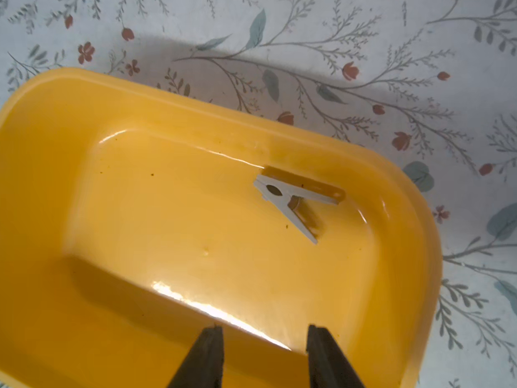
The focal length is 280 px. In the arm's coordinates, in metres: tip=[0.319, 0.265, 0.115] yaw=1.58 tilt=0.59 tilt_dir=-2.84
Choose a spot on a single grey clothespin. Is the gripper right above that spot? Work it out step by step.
Single grey clothespin: pixel (293, 200)
Going straight down, the gripper lands at: (292, 280)
Gap right in the image ~ 0.001 m
Gap up in the image ~ 0.051 m
Image right, in the arm's axes = (cos(yaw), sin(yaw)) = (cos(1.58), sin(1.58)) = (-0.009, 1.000)
Image up, in the arm's axes = (-sin(yaw), cos(yaw)) = (-1.000, -0.009)
Move = gap right * image right + gap up * image up = 0.001 * (-0.009, 1.000) + 0.051 * (-1.000, -0.009) = (-0.051, 0.001) m
Goal = tip + move = (0.319, 0.265) + (-0.051, 0.001) = (0.268, 0.266) m
Length of the move = sqrt((-0.051)**2 + 0.001**2) = 0.051 m
Lined up (within 0.02 m)? 0.051 >= 0.02, so no
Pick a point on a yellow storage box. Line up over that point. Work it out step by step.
Yellow storage box: pixel (40, 244)
Going straight down, the gripper lands at: (292, 280)
Gap right in the image ~ -0.179 m
Gap up in the image ~ 0.021 m
Image right, in the arm's axes = (cos(yaw), sin(yaw)) = (cos(1.58), sin(1.58)) = (-0.009, 1.000)
Image up, in the arm's axes = (-sin(yaw), cos(yaw)) = (-1.000, -0.009)
Move = gap right * image right + gap up * image up = -0.179 * (-0.009, 1.000) + 0.021 * (-1.000, -0.009) = (-0.019, -0.179) m
Goal = tip + move = (0.319, 0.265) + (-0.019, -0.179) = (0.300, 0.086) m
Length of the move = sqrt((-0.019)**2 + (-0.179)**2) = 0.180 m
Lined up already (within 0.02 m)? 0.180 >= 0.02, so no
